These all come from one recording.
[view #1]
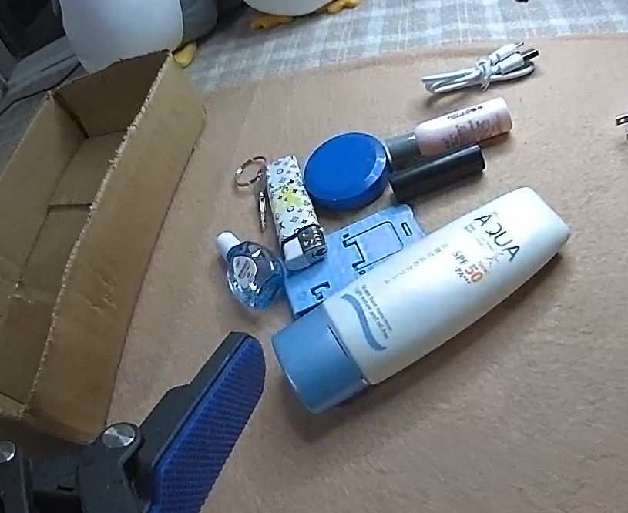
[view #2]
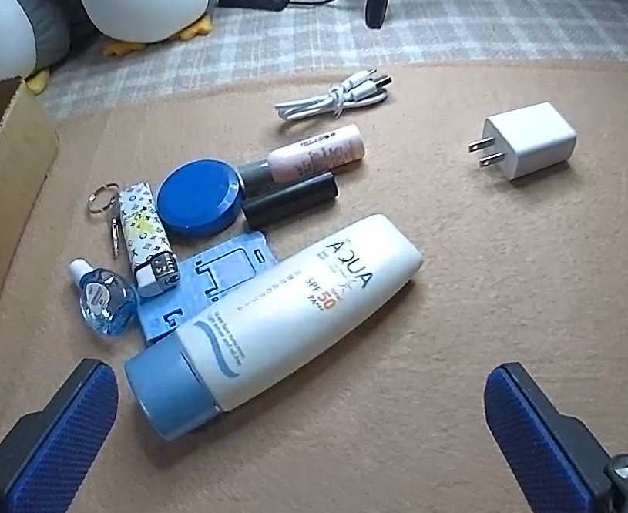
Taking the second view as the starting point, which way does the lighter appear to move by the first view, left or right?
right
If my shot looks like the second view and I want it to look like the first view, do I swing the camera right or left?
left
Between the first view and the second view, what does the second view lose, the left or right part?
left
